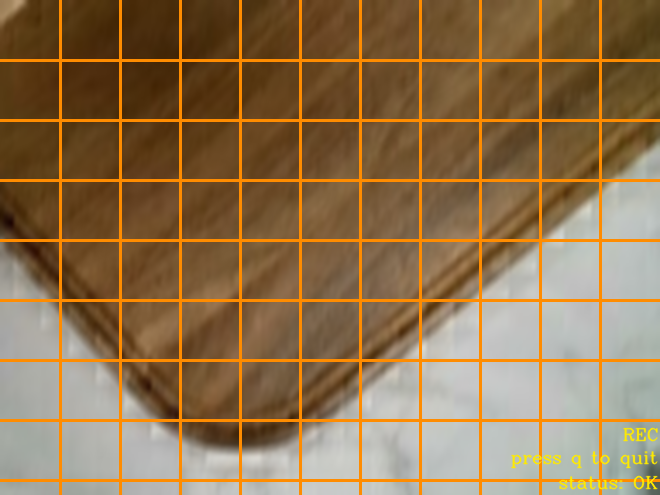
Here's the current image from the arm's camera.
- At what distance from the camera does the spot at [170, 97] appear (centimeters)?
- 45.2 centimetres
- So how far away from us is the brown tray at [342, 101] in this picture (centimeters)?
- 45.3 centimetres
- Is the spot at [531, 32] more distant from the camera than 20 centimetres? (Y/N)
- Y
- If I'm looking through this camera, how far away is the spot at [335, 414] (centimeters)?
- 46.7 centimetres
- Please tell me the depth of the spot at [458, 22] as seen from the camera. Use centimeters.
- 45.6 centimetres
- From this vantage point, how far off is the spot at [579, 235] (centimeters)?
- 47.0 centimetres
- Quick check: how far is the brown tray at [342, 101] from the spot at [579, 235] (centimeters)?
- 11.6 centimetres
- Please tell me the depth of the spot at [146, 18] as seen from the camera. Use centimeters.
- 45.2 centimetres
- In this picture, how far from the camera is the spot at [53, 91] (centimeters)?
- 45.2 centimetres
